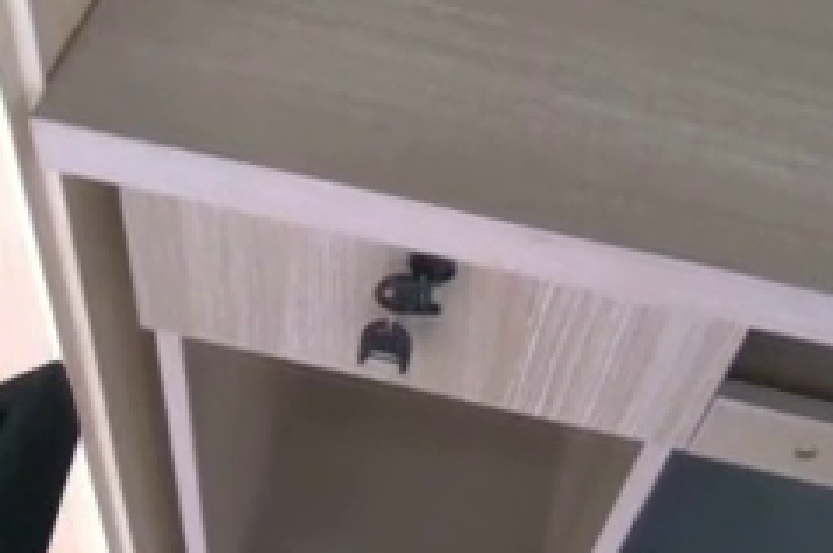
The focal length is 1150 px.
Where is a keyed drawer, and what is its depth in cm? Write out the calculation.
Location: (544, 351)
Edge pixels: (132, 251), (716, 383)
Size in the image = sqrt((716 - 132)**2 + (383 - 251)**2) = 599 px
Physical size ~ 29.1 cm
Distance from the camera = focal length * physical size / size in the image = 1150 * 29.1 / 599 = 55.9 cm
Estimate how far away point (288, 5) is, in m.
0.531
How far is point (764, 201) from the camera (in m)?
0.491
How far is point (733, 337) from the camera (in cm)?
51.4
